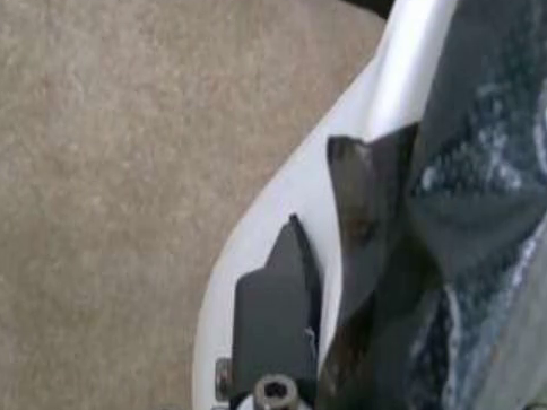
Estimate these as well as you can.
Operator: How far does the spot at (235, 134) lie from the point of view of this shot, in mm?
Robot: 610 mm.
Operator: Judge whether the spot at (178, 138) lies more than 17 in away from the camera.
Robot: Yep.
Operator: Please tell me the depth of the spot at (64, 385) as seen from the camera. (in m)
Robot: 0.42 m.
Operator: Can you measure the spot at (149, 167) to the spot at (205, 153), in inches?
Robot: 3 in.
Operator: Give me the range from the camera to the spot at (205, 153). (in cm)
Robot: 58 cm.
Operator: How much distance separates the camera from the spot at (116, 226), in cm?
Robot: 49 cm.
